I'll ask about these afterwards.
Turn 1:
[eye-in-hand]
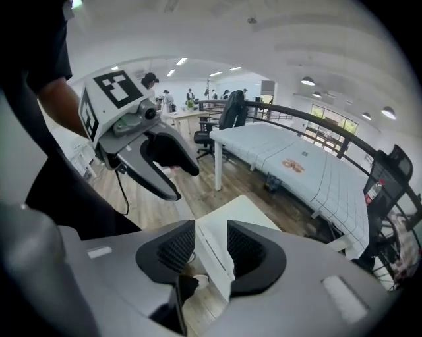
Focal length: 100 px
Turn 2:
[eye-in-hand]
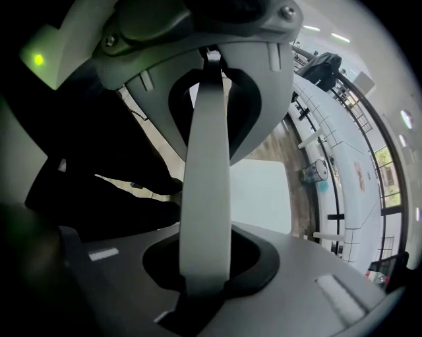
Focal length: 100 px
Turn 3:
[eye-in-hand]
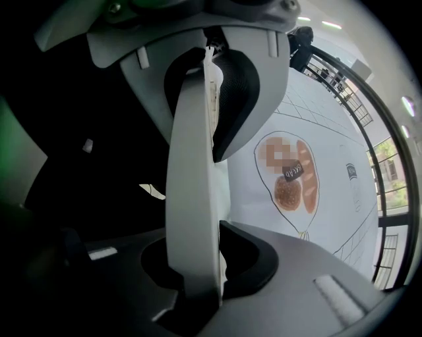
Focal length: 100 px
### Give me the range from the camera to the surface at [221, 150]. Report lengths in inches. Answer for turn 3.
3.4 inches

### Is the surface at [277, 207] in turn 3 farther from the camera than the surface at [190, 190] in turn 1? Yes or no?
No

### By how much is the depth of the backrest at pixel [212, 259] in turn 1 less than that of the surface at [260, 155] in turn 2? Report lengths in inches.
22.7 inches

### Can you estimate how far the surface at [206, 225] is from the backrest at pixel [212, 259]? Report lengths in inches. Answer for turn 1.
7.4 inches

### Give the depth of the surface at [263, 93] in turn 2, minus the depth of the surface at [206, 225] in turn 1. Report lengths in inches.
-19.6 inches

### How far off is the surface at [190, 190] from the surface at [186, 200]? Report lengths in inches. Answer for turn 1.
6.4 inches

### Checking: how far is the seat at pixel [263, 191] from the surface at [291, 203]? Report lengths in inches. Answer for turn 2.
28.7 inches

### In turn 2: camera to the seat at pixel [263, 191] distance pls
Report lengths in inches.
17.2 inches

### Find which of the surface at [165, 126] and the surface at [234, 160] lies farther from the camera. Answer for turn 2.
The surface at [234, 160]

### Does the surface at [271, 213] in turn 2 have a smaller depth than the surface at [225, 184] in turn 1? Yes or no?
Yes

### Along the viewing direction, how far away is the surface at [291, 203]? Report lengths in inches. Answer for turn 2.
32.5 inches

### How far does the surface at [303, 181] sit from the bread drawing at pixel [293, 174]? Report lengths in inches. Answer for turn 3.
0.8 inches

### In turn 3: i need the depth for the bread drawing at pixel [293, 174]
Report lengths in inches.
4.9 inches

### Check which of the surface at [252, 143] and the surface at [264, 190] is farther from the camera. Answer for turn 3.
The surface at [252, 143]

